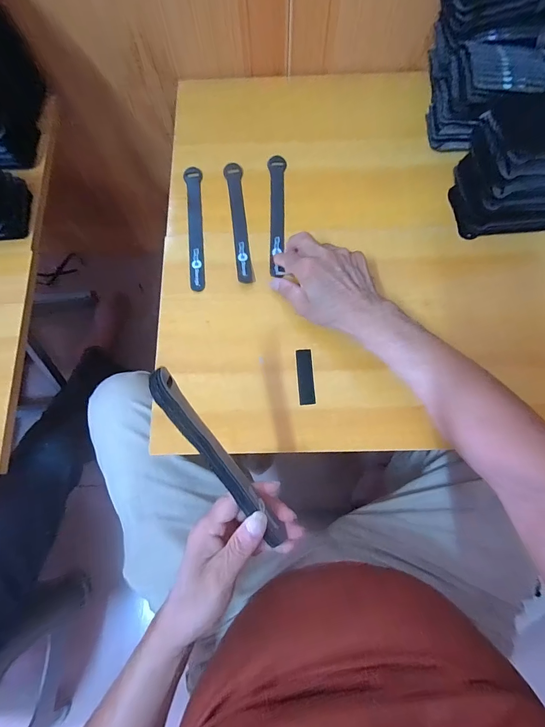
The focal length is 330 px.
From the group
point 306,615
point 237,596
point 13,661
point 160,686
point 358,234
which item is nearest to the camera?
point 160,686

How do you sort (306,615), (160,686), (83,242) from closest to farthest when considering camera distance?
(160,686)
(306,615)
(83,242)

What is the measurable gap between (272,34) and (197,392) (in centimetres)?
54.3

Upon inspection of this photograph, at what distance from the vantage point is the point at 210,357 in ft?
1.39

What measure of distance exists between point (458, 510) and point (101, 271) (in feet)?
3.14

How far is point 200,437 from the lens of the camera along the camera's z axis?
26.0 cm

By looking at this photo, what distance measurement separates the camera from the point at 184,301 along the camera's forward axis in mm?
437

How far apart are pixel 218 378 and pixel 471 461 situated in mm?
289

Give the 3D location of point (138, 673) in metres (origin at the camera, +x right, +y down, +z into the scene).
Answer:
(-0.111, 0.256, 0.271)

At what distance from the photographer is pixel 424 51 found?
0.49 m

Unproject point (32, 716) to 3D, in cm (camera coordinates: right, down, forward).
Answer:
(-46.6, 68.4, 63.5)

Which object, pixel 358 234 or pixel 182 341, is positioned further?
pixel 358 234

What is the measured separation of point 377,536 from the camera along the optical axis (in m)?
0.46

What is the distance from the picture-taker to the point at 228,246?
456 millimetres

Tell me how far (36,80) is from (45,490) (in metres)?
0.67

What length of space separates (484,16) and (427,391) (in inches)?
17.97

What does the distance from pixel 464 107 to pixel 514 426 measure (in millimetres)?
406

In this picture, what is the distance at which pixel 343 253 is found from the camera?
1.216 ft

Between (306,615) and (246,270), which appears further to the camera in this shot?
(246,270)

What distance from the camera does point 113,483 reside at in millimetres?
425

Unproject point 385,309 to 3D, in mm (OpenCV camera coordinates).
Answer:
(121, -58, 351)

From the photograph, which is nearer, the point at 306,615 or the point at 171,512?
the point at 306,615

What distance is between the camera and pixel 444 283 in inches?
16.99
